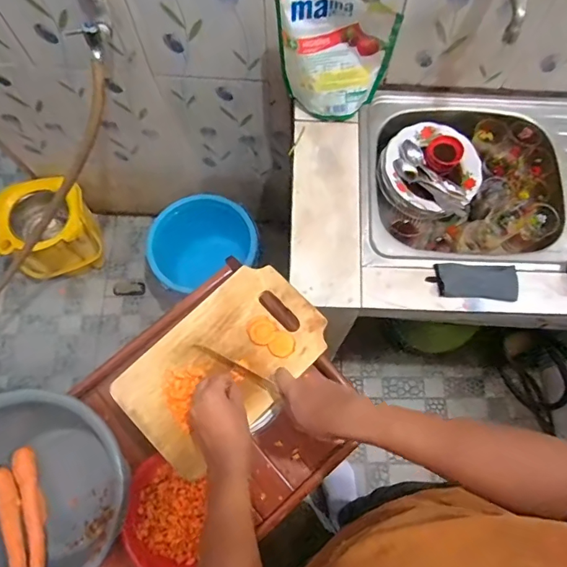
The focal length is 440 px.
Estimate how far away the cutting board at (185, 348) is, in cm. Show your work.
Edges: (146, 438), (304, 297)
Physical size ≈ 30.7 cm
Size in pixels = √((304 - 146)² + (438 - 297)²) = 212 px
Distance = focal length × physical size / size in pixels = 440 × 30.7 / 212 = 63.7 cm
